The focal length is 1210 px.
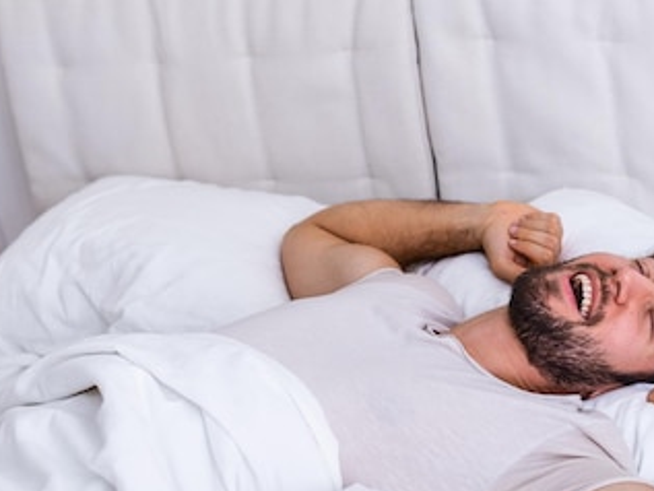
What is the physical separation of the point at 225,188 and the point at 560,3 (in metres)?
0.68

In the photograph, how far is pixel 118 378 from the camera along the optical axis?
1402 mm

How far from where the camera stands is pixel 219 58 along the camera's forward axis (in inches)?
88.5

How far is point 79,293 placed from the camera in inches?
80.2

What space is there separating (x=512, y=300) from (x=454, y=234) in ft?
1.07

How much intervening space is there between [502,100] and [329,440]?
89cm

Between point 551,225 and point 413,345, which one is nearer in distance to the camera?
point 413,345

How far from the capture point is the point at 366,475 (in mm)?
1365

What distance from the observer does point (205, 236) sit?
201 cm

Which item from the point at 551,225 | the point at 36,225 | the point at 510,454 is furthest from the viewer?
the point at 36,225

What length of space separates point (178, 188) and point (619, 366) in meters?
0.94

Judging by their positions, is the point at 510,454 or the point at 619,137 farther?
the point at 619,137

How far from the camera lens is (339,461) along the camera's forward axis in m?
1.37

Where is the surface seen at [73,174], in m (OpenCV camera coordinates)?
(-0.50, -0.14, 2.46)

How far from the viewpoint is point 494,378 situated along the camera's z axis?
150cm

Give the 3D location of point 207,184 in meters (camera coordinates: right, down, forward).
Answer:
(-0.22, -0.11, 2.26)

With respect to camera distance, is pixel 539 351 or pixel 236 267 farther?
pixel 236 267

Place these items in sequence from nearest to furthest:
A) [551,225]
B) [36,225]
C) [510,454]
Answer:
[510,454] → [551,225] → [36,225]

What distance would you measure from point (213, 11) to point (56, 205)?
471 millimetres

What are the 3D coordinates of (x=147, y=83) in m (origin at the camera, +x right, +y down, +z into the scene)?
(-0.34, -0.30, 2.33)

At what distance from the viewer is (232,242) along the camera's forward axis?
6.57 ft

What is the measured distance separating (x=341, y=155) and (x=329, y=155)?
1.0 inches

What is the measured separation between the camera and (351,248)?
1.90 meters
